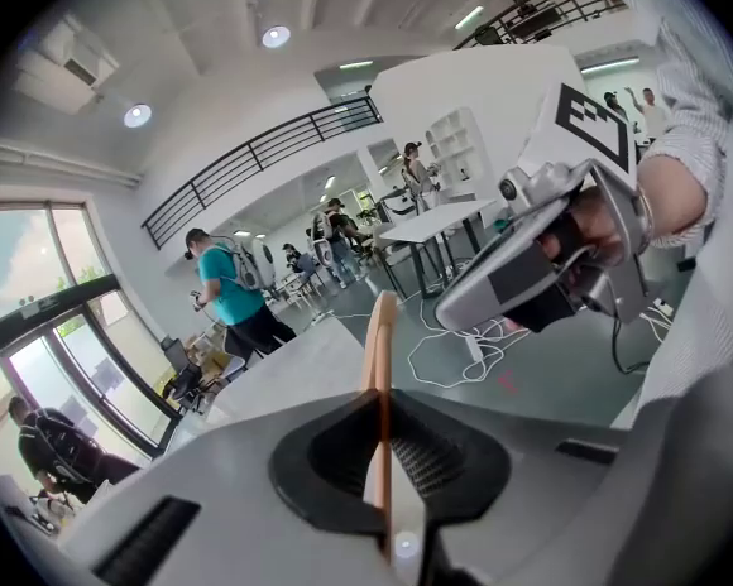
Q1. Tell me which of point (x=429, y=153) and point (x=214, y=384) sits nearer to the lens.
A1. point (x=214, y=384)

